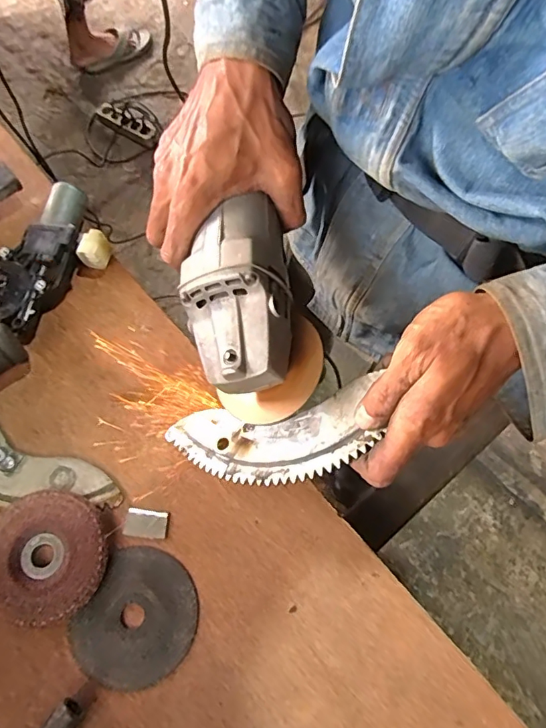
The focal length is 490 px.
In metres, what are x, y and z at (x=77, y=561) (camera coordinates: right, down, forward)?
(-0.134, 0.135, 0.339)

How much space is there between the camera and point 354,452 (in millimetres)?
304

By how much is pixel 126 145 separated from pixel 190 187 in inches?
68.23

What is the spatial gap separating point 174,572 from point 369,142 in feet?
1.033

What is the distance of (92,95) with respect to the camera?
196.9 cm

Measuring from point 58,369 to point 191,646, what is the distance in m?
0.233

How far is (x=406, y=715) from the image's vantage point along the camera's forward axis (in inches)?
11.90

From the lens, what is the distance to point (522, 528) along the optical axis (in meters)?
1.229

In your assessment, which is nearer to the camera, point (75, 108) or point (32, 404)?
point (32, 404)

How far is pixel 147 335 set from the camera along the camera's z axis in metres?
0.412

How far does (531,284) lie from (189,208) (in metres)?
0.213

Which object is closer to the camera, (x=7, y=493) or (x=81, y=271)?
(x=7, y=493)

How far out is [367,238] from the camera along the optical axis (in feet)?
1.294

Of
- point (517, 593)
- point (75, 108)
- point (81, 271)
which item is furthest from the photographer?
point (75, 108)

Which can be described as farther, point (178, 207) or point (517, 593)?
point (517, 593)

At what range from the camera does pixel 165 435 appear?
0.374 meters

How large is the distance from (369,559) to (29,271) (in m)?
0.354

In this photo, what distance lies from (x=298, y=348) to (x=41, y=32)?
2.565 meters

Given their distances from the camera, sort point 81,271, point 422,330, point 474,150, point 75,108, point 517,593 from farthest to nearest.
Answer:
point 75,108 > point 517,593 > point 81,271 > point 474,150 > point 422,330

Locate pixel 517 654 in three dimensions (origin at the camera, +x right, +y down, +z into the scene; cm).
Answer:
(57.0, 67.8, 111.4)

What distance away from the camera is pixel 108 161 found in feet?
6.089

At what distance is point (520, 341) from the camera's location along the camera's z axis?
26.7cm

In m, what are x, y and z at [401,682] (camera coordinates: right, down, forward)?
(0.082, 0.205, 0.310)
